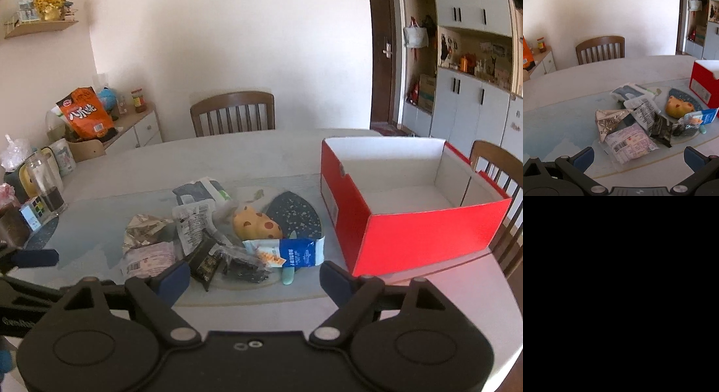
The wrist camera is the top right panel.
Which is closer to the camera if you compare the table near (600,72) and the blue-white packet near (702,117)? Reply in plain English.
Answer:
Between the table near (600,72) and the blue-white packet near (702,117), the one closer to the camera is the blue-white packet.
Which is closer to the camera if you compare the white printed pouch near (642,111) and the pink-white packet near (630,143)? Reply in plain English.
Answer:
Between the white printed pouch near (642,111) and the pink-white packet near (630,143), the one closer to the camera is the pink-white packet.
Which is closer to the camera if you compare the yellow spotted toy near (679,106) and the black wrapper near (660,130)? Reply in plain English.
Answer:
Between the yellow spotted toy near (679,106) and the black wrapper near (660,130), the one closer to the camera is the black wrapper.
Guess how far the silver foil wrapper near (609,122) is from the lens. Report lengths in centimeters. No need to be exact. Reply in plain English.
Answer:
Along the camera's viewing axis, the silver foil wrapper near (609,122) is 30 centimeters out.
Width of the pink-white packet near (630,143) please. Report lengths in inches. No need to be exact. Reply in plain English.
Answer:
In reality, the pink-white packet near (630,143) is 3 inches wide.
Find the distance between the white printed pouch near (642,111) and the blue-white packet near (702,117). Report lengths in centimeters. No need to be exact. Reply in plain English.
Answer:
From the white printed pouch near (642,111) to the blue-white packet near (702,117) it is 14 centimeters.
